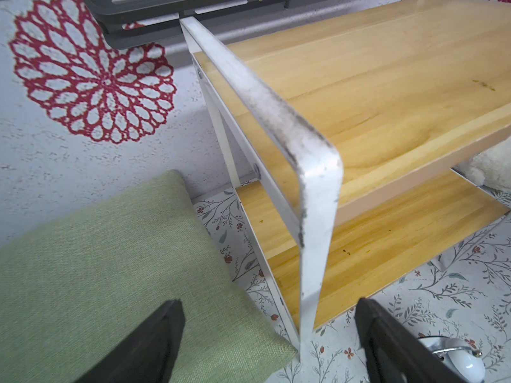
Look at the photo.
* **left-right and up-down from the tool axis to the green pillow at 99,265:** 22 cm left, 12 cm down
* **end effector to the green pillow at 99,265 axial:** 14 cm
